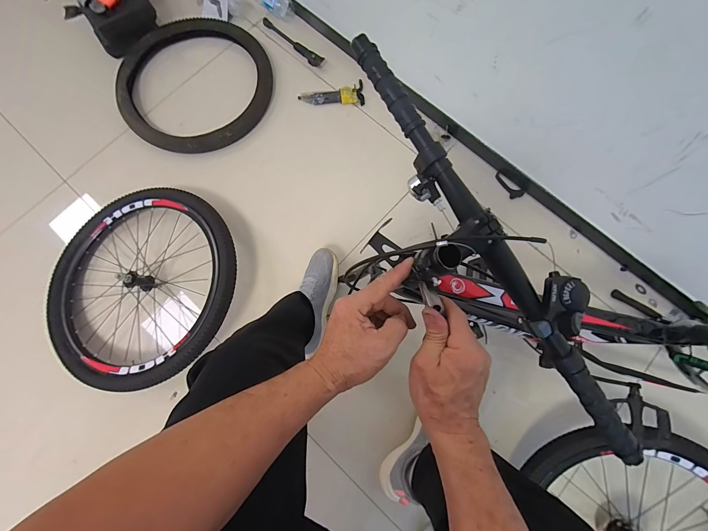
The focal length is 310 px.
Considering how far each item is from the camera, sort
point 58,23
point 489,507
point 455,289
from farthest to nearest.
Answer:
point 58,23, point 455,289, point 489,507

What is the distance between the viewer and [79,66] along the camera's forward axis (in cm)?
129.4

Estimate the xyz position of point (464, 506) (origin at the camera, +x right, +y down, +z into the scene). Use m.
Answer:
(0.094, 0.205, 0.262)

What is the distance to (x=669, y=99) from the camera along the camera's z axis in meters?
0.545

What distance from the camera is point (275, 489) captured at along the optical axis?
0.363 metres

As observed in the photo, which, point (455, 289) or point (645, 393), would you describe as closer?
point (455, 289)

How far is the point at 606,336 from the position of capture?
22.87 inches

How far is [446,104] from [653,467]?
995 mm

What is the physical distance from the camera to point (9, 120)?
1261mm

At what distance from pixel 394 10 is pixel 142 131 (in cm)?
81.6

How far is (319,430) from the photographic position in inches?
31.04

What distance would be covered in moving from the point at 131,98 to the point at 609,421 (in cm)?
136.9

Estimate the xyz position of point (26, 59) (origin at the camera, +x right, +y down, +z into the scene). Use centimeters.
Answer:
(-122.8, -77.2, 115.6)

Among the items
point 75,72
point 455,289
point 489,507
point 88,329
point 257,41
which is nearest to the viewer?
point 489,507

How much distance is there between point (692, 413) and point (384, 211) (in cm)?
99.8

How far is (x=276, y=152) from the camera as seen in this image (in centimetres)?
94.8

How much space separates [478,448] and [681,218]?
74.9 cm

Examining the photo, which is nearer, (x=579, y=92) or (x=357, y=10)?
(x=579, y=92)

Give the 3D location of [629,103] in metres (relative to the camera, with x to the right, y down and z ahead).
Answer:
(0.530, -0.312, 0.594)

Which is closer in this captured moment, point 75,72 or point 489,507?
point 489,507

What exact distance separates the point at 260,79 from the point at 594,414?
1.145m

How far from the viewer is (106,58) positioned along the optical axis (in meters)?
1.332

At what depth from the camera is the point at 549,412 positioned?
80.8 centimetres
